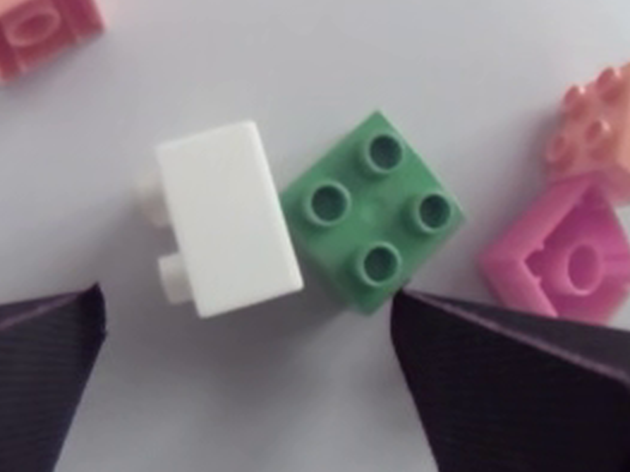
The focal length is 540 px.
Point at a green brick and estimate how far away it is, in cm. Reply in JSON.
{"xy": [372, 207], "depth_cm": 10.8}
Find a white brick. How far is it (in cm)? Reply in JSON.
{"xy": [228, 219], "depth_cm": 9.4}
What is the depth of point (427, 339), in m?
0.089
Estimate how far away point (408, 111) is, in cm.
13.4
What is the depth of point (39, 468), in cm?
7.6
